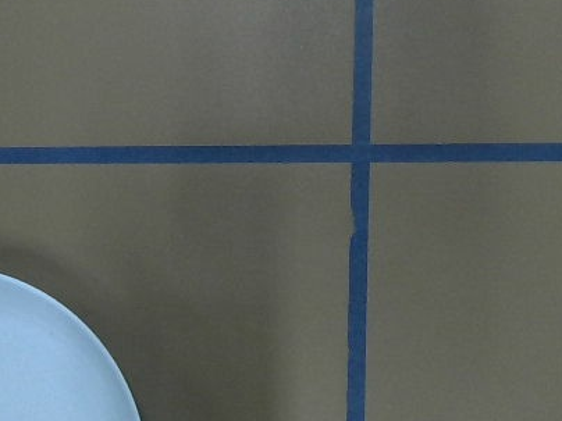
I'd like to know the distance between point x=558, y=124 and point x=223, y=139. [millimetres] Digits only.
181

how far away is point x=360, y=131 from the camera in this shot
[millimetres] Digits only.
365

Depth estimate for point x=226, y=392, please. [millimetres] Digits only.
356

If you measured straight from point x=452, y=349 to point x=360, y=131 with a ruler, what would you get? [millimetres] Digits only.
129

Quick sanity check: point x=558, y=124 more than 200 millimeters out from the camera?
Yes.

Next, the distance between point x=526, y=417 and point x=383, y=266. [millimetres] Digits only.
109

What's the z-distance of point x=526, y=417 from the camera? [millimetres] Digits only.
345

What depth does the camera see point x=383, y=266 at? [millimetres] Digits only.
357

